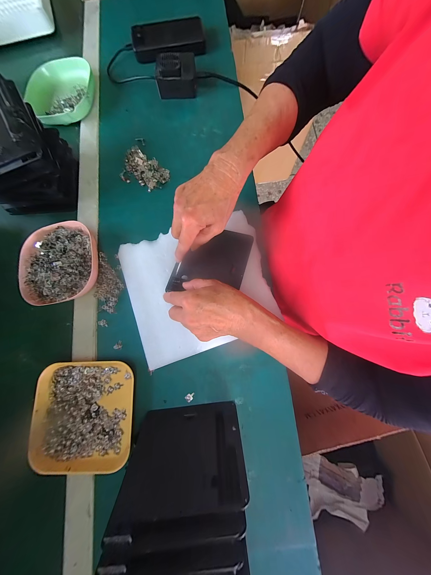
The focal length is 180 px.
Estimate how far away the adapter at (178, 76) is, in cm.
38.1
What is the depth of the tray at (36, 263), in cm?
31.4
